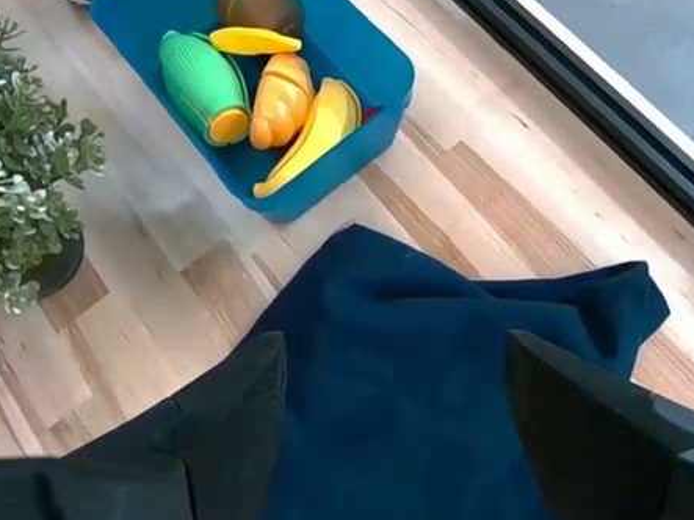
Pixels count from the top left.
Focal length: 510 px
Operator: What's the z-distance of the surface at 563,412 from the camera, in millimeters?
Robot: 79
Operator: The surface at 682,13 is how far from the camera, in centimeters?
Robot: 130.8
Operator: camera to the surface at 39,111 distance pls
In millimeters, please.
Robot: 229
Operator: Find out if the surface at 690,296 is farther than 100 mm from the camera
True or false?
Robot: True
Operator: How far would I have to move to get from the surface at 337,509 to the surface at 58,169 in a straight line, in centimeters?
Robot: 23.2
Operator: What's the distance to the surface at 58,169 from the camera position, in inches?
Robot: 9.2
